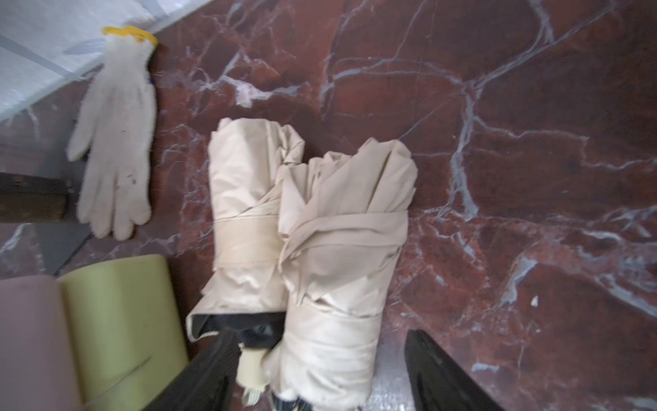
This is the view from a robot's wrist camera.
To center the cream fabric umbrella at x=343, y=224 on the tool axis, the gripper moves 1.0 centimetres to the right and 2.9 centimetres up.
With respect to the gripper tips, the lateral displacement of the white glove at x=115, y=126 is 24.0 centimetres to the left.
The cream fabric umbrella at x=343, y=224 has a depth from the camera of 11.5 centimetres.
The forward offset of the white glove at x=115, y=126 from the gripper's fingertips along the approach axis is 21.2 centimetres.
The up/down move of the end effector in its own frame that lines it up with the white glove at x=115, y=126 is 4.7 centimetres up.
